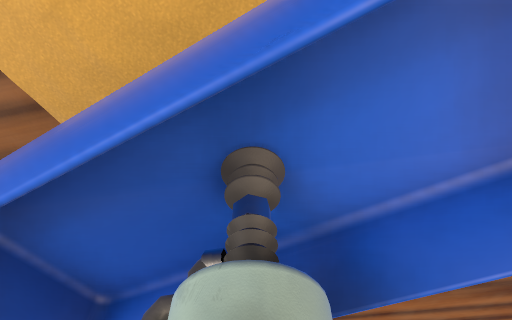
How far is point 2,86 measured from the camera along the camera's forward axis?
0.806 feet

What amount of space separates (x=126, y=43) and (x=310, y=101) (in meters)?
0.174

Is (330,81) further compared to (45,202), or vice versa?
(45,202)

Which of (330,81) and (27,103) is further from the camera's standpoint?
(27,103)

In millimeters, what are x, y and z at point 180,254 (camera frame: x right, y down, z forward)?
(-38, 47, 158)

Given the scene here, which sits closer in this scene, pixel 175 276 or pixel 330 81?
pixel 330 81

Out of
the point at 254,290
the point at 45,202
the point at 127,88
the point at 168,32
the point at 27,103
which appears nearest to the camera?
the point at 254,290

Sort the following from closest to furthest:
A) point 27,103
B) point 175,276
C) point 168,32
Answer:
point 175,276
point 168,32
point 27,103

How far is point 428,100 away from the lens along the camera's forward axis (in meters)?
0.104

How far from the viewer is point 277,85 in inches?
3.99

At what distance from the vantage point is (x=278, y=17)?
0.067 metres

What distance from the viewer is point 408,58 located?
0.314 feet

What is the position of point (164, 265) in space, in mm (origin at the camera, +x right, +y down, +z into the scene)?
(-47, 55, 164)

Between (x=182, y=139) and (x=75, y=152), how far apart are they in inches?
1.80

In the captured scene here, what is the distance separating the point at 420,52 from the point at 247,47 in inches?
2.39

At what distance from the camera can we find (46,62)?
23.3 centimetres

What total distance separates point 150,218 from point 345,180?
8.6 cm

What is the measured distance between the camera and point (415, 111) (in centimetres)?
10.7

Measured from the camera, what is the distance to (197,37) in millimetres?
221

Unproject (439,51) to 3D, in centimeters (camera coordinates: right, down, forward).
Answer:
(5.5, -3.2, 9.4)

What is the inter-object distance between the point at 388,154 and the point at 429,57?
0.121 ft

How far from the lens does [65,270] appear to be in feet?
0.549

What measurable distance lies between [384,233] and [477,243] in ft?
0.101
